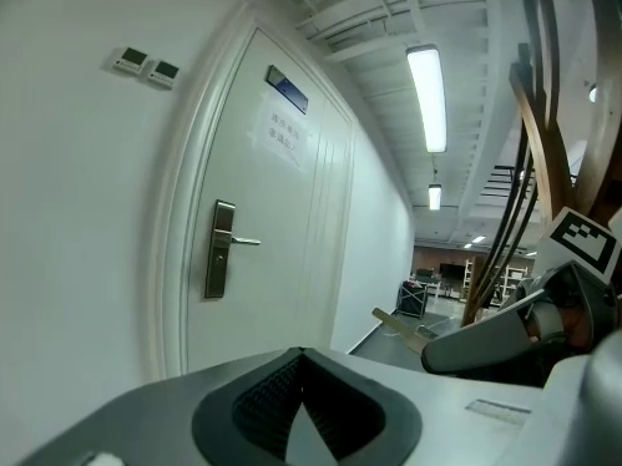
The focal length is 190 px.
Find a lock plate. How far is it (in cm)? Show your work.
Position in the image: (218, 267)
Endpoints: (213, 298), (226, 201)
Apparent size = √((226 - 213)² + (298 - 201)²) = 98 px
Real size ≈ 32.6 cm
Distance = focal length × real size / apparent size = 190 × 32.6 / 98 = 63.2 cm
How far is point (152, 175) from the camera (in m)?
0.394
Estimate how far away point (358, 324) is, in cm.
181.4
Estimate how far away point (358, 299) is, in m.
1.712
